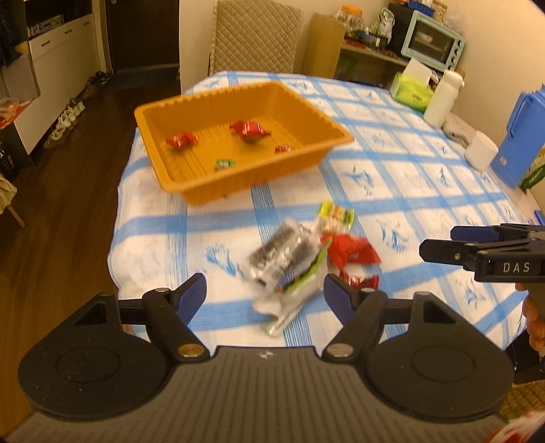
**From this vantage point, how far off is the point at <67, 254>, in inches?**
38.2 in.

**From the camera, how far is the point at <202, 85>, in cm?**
54.5 cm.

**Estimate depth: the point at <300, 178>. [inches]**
14.5 in.

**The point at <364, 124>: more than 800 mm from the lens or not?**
No.

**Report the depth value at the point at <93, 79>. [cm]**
197.6 cm.

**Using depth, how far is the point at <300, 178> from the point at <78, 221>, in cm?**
128.9 cm.

